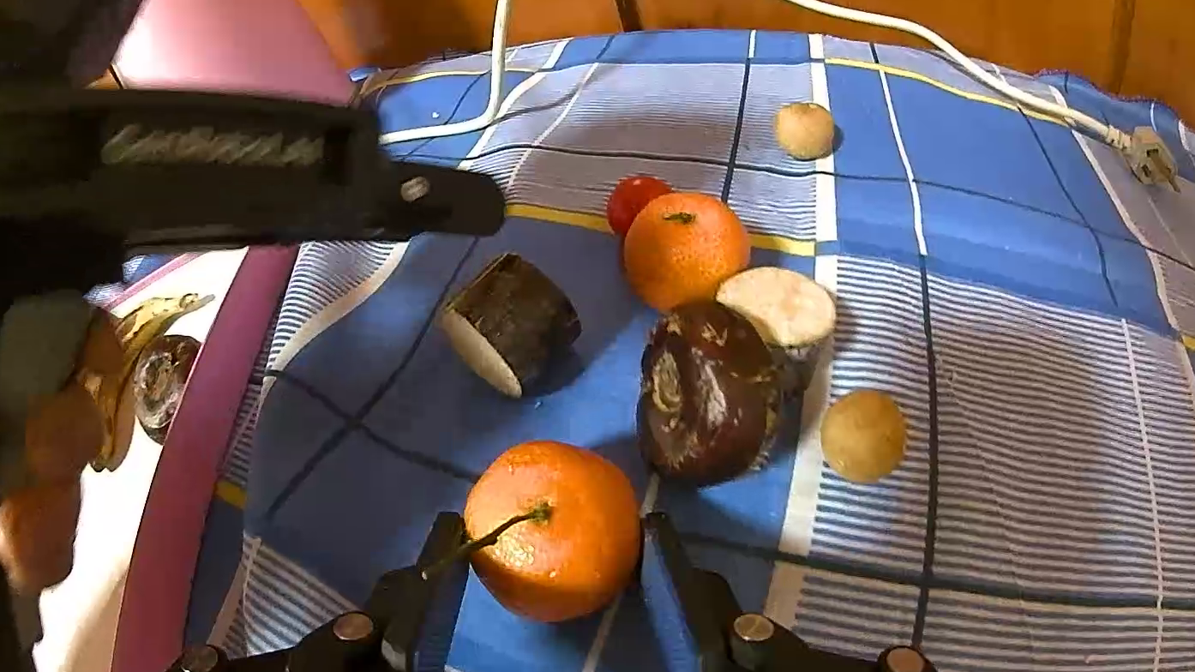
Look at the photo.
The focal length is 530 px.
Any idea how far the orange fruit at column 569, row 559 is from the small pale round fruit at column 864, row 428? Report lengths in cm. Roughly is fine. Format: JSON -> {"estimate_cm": 7}
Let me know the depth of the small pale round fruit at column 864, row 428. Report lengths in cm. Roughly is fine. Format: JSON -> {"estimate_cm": 11}
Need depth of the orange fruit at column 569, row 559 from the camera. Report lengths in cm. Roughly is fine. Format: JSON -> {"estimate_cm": 10}
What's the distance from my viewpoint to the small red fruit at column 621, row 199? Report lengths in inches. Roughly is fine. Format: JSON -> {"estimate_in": 7}
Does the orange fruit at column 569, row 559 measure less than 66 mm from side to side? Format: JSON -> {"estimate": true}
